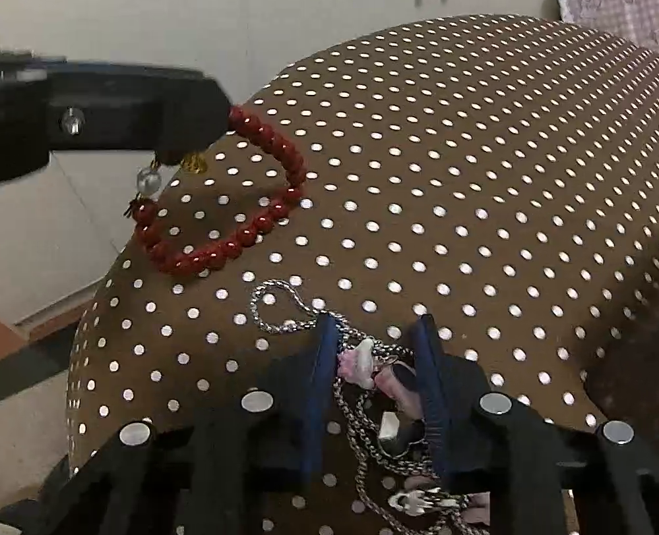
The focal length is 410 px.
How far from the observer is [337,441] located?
113 millimetres

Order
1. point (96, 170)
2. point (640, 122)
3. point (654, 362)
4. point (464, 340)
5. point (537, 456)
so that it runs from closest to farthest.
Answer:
point (537, 456)
point (654, 362)
point (464, 340)
point (640, 122)
point (96, 170)

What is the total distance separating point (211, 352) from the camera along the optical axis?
128 millimetres

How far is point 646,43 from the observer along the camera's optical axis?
0.612 m

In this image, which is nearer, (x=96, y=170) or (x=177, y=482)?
(x=177, y=482)

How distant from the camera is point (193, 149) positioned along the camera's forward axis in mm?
90

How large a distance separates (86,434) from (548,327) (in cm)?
16.4

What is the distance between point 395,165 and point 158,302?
0.109 meters

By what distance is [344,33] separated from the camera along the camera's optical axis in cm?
64.7

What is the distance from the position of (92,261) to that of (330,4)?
2.380ft

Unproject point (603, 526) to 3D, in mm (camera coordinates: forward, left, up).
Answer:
(48, -45, -47)

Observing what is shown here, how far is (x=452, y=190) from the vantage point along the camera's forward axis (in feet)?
0.521

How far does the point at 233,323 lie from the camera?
133 mm

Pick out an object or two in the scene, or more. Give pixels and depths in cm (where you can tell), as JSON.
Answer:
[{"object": "chain necklace", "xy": [375, 456]}, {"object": "bead bracelet", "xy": [236, 219]}, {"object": "table", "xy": [506, 167], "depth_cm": 16.7}]

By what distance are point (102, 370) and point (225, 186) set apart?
0.088 meters

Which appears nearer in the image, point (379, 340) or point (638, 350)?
point (638, 350)

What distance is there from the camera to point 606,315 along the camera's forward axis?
0.128 metres

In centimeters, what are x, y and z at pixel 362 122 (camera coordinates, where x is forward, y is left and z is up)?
(18.0, -1.5, 6.7)
